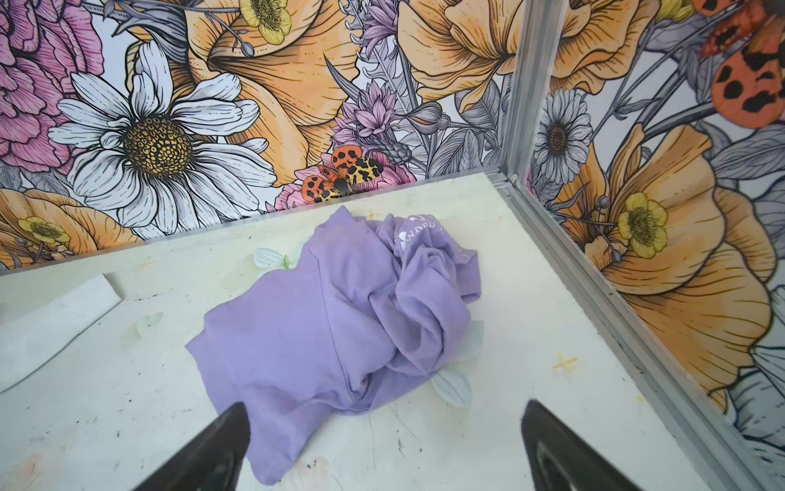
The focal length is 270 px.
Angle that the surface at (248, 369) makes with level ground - 36°
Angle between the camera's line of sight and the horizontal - 43°
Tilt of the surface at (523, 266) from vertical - 90°
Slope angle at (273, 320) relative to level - 17°
